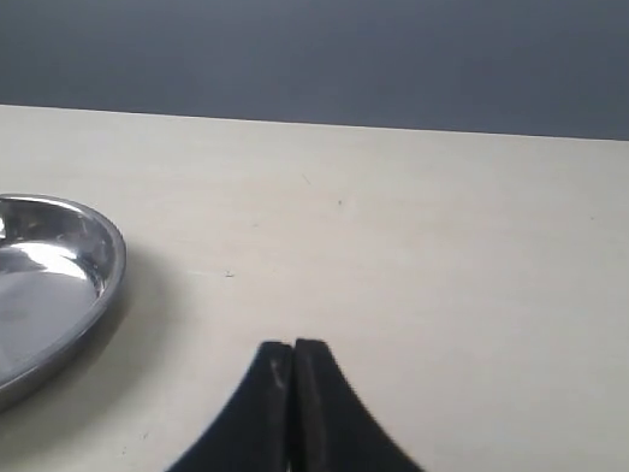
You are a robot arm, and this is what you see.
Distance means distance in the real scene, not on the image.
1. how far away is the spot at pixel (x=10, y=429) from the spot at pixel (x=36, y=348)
I'd say 54 mm.
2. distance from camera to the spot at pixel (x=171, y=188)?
I'd estimate 510 mm.
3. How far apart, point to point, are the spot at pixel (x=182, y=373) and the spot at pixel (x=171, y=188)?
Estimated: 215 mm.
